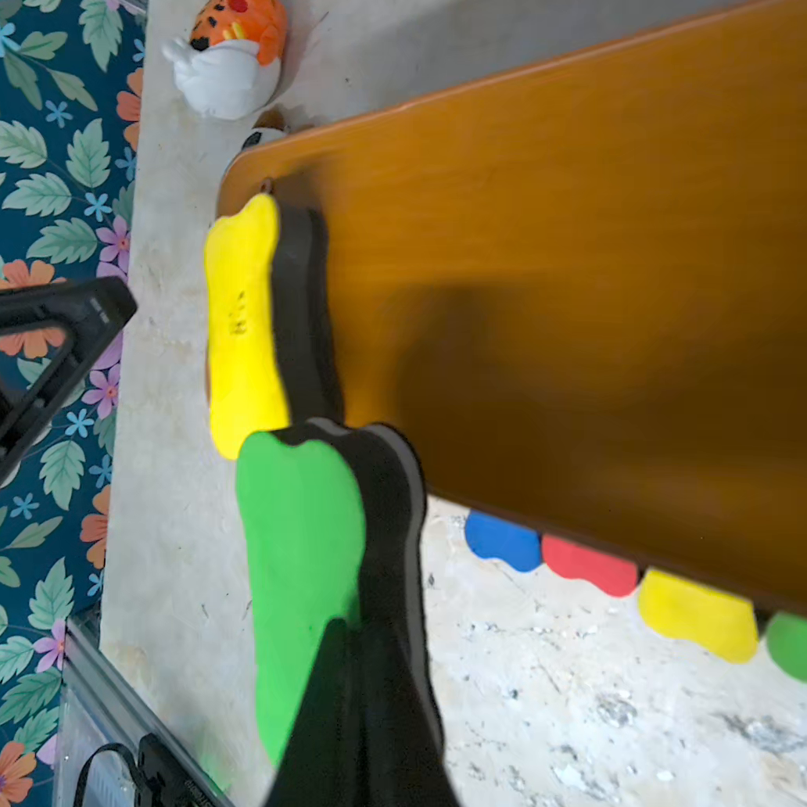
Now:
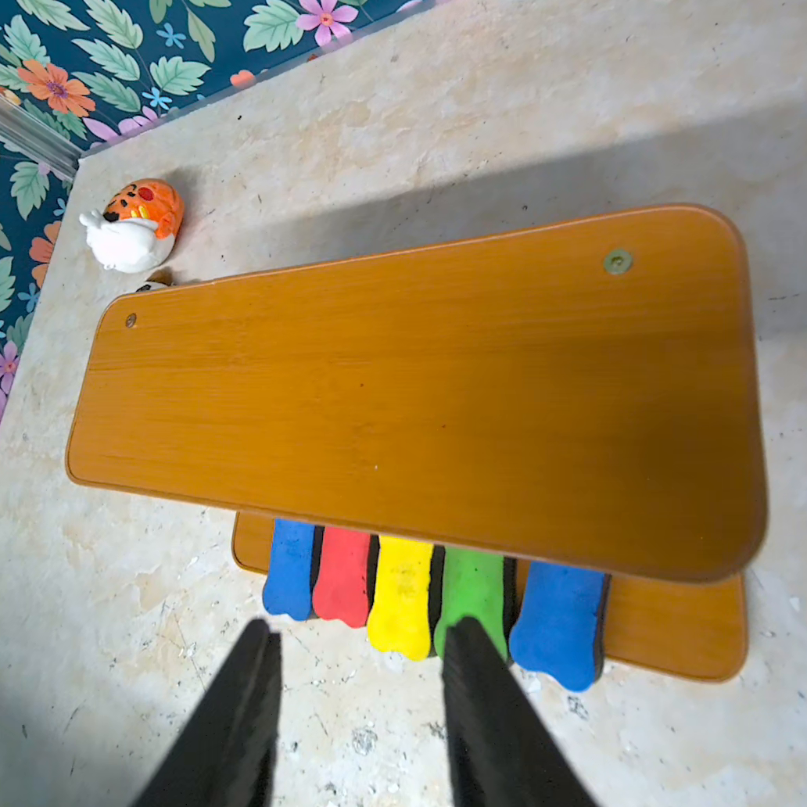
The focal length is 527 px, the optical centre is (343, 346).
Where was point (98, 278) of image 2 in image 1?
[196, 132]
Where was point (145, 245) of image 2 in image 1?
[247, 78]
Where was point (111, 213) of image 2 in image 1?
[199, 39]
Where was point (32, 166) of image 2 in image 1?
[99, 1]
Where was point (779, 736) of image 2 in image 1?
out of view
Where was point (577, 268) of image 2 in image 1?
out of view
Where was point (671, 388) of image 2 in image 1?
out of view
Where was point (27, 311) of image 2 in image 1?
[128, 180]
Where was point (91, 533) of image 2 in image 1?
hidden
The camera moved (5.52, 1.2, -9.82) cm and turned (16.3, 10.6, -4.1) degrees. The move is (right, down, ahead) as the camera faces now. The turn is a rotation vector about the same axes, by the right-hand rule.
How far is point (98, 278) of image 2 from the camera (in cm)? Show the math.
Match in image 1: (196, 132)
Lens distortion: small, but non-square pixels can throw off triangulation
Depth ≈ 61.3 cm
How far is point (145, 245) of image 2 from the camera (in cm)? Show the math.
Match in image 1: (247, 78)
Lens distortion: small, but non-square pixels can throw off triangulation
Depth ≈ 50.1 cm
